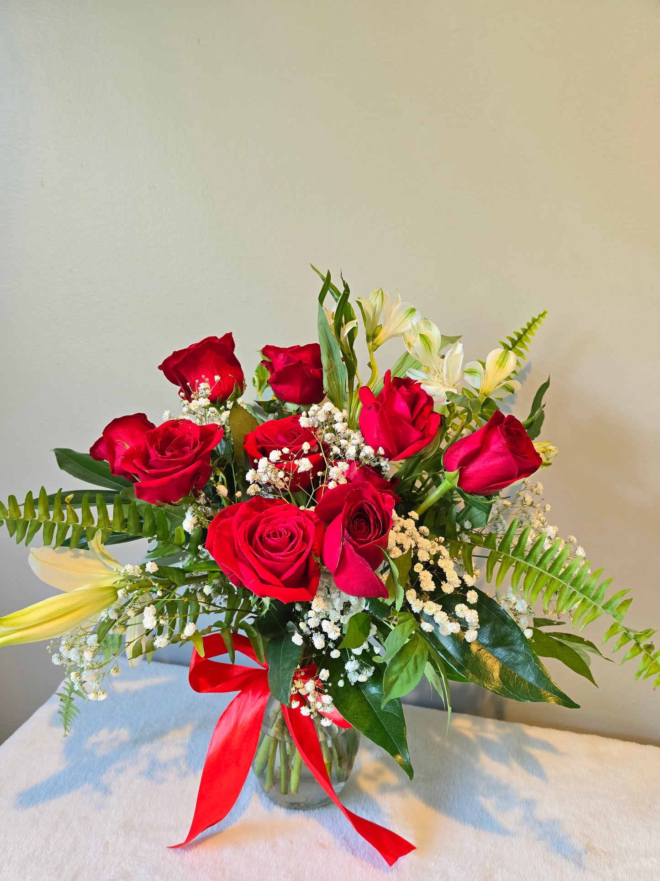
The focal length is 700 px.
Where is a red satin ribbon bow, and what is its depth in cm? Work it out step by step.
Location: (245, 741)
Edges: (189, 670), (388, 864)
Size in pixels = sqrt((388 - 189)^2 + (864 - 670)^2) = 278 px
Actual size: about 23.5 cm
Depth = focal length * actual size / size in pixels = 700 * 23.5 / 278 = 59.2 cm
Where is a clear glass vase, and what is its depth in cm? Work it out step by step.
Location: (291, 765)
Edges: (254, 760), (352, 764)
Size in pixels = sqrt((352 - 254)^2 + (764 - 760)^2) = 98 px
Actual size: about 8.6 cm
Depth = focal length * actual size / size in pixels = 700 * 8.6 / 98 = 61.4 cm
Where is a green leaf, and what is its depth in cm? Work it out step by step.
Location: (495, 655)
Edges: (423, 613), (575, 707)
Size in pixels = sqrt((575 - 423)^2 + (707 - 613)^2) = 179 px
Actual size: about 12.9 cm
Depth = focal length * actual size / size in pixels = 700 * 12.9 / 179 = 50.4 cm
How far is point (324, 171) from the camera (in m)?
0.721
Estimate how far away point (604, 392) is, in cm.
70.7
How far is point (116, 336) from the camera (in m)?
0.806
